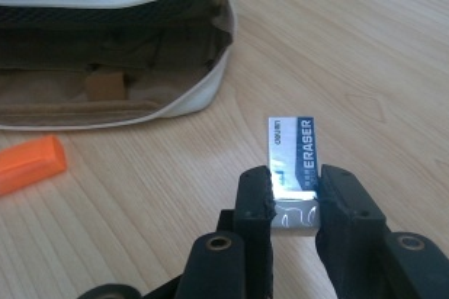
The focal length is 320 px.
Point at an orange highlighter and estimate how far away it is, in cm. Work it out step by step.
Position in the image: (10, 170)
Opposite edges: (1, 151), (16, 191)
Size in the image = sqrt((16 - 1)^2 + (191 - 151)^2) = 43 px
True size: about 2.4 cm
Depth = focal length * true size / size in the image = 320 * 2.4 / 43 = 17.9 cm
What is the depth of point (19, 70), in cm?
22.0
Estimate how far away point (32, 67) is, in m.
0.217
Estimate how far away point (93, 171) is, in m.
0.188
